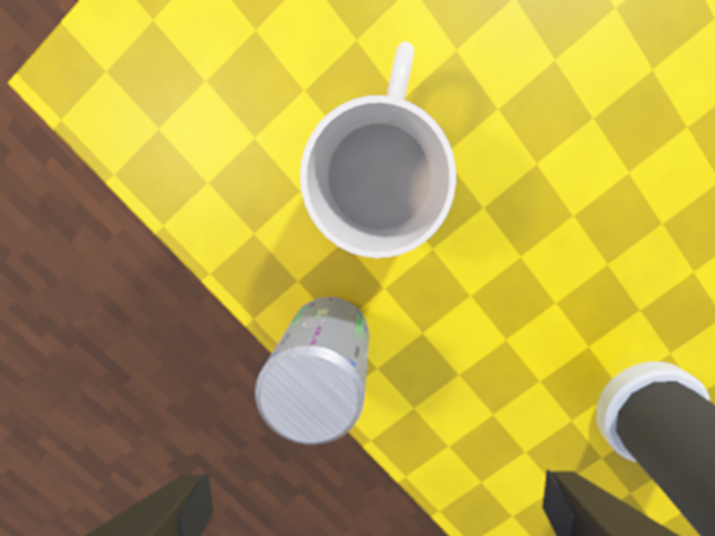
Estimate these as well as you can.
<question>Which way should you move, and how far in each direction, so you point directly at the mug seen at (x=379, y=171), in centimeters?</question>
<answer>right 0.3 centimetres / up 8.2 centimetres</answer>
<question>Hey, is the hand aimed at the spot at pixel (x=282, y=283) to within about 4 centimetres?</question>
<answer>no</answer>
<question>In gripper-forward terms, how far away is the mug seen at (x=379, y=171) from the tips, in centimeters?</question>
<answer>26.8 centimetres</answer>
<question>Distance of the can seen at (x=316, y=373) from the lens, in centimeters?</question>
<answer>27.5 centimetres</answer>
